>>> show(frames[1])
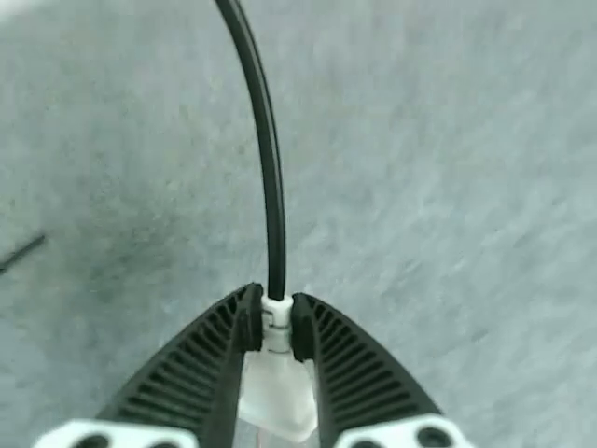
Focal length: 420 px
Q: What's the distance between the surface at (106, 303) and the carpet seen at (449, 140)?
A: Approx. 23.9cm.
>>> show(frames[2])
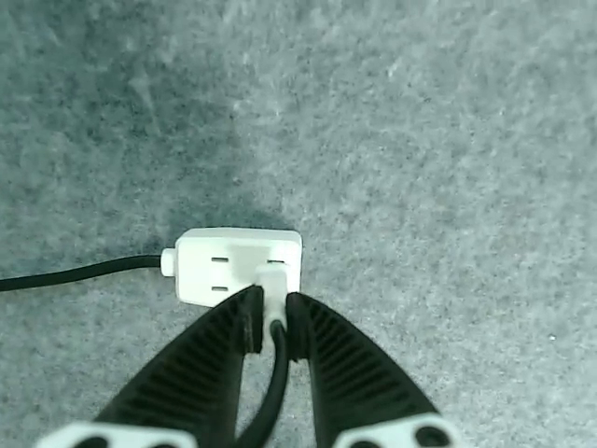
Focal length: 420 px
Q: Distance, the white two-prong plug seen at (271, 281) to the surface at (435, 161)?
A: Approx. 8.4cm.
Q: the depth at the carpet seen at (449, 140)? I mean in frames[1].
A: Approx. 25.1cm.
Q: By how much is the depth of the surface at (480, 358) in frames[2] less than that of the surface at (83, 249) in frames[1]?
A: 9.3cm.
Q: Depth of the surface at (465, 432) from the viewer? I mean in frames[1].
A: Approx. 23.0cm.
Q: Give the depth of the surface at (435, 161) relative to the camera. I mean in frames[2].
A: Approx. 17.1cm.
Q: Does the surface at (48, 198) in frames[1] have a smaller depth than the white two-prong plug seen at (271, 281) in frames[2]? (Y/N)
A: N.
